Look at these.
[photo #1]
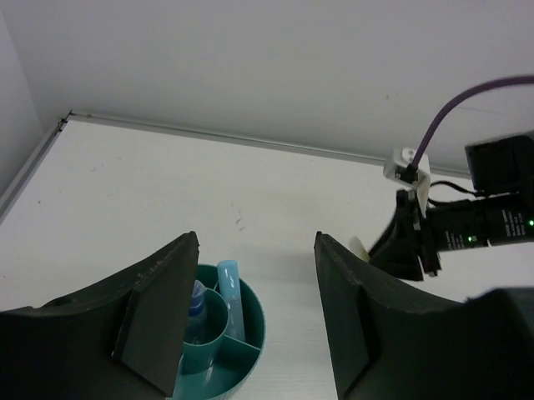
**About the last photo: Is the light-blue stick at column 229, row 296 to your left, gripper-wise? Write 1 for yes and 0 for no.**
1

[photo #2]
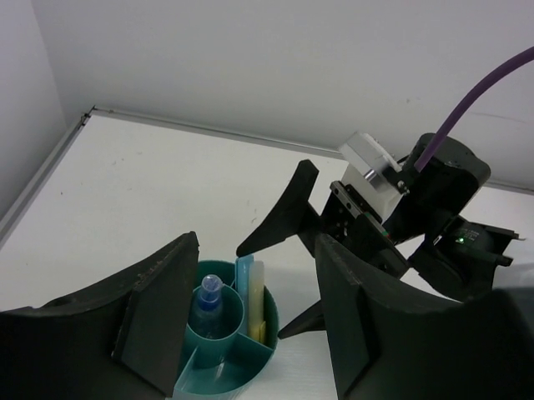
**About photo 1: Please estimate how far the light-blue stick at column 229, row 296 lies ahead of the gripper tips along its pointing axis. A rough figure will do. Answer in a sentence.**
The approach depth from the fingertips to the light-blue stick at column 229, row 296 is about 3 inches.

